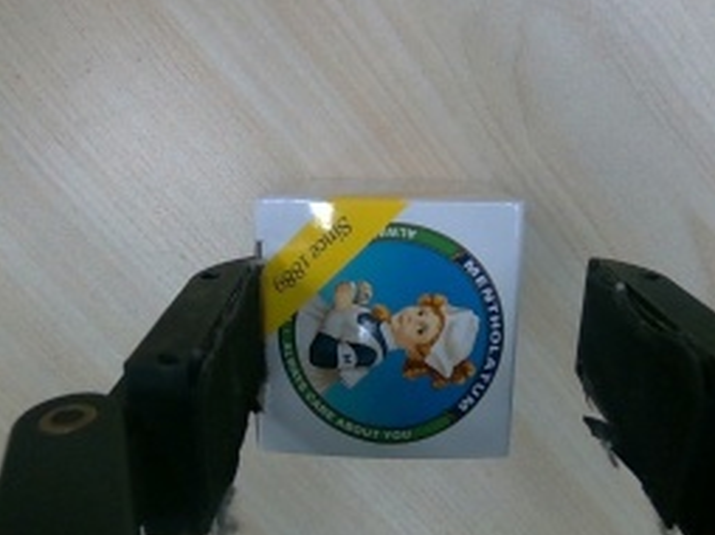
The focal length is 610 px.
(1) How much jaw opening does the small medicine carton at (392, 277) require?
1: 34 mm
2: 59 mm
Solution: 1
